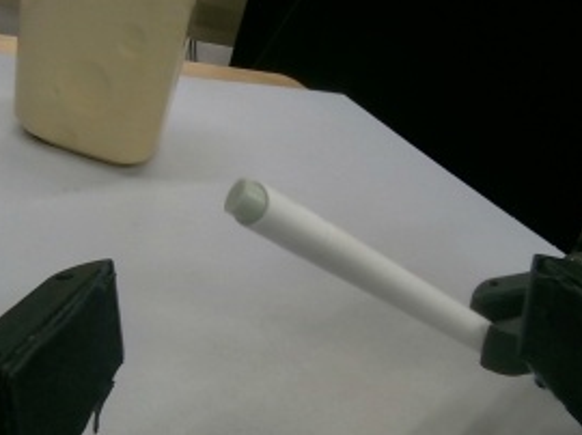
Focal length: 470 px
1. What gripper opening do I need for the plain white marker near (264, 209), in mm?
12 mm wide.
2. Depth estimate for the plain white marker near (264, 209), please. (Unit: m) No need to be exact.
Maybe 0.13 m.
